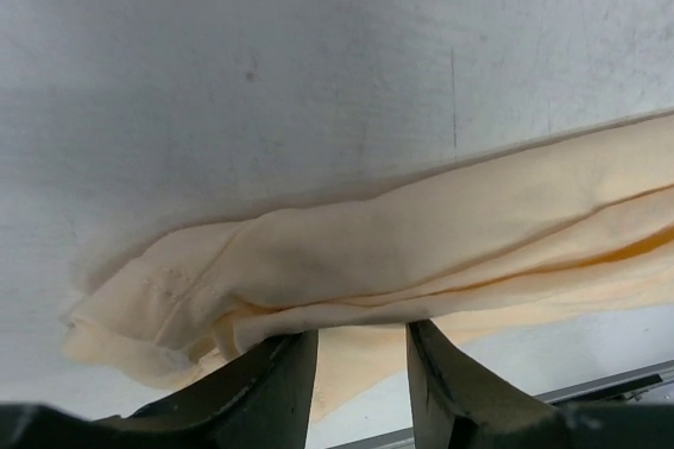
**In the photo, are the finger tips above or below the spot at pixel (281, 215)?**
Below.

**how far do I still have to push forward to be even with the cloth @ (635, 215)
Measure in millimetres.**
25 millimetres.

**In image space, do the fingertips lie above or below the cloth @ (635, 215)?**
Below.

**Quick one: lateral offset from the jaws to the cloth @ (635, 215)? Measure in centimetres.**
8.7 centimetres right.

